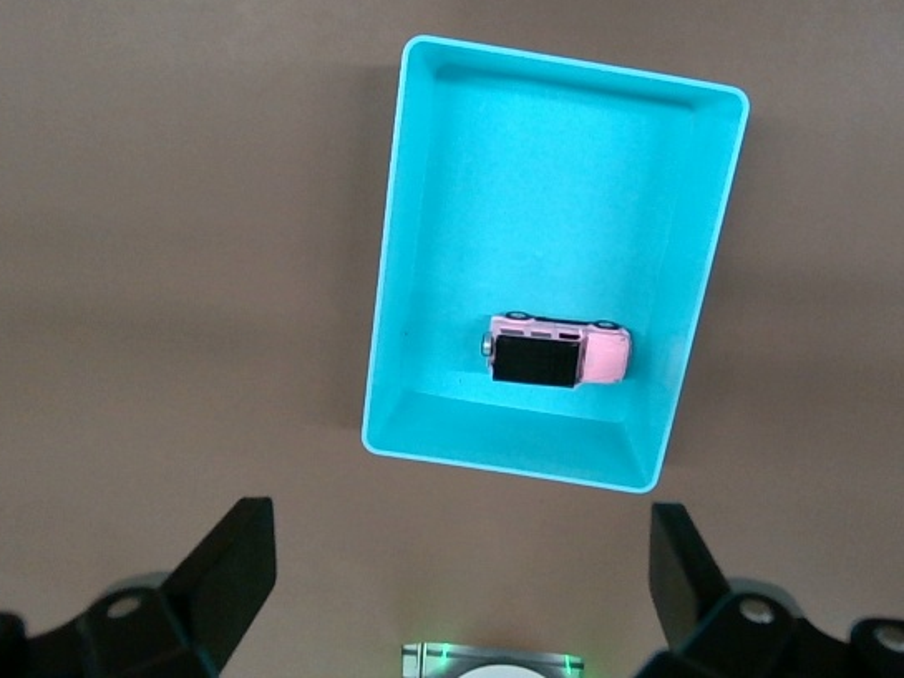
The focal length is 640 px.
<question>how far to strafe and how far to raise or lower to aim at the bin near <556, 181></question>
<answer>5.3cm right, 10.0cm up.</answer>
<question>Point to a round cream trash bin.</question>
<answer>Not in the image.</answer>
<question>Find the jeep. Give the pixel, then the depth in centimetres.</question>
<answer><556, 355>, 52.6cm</answer>
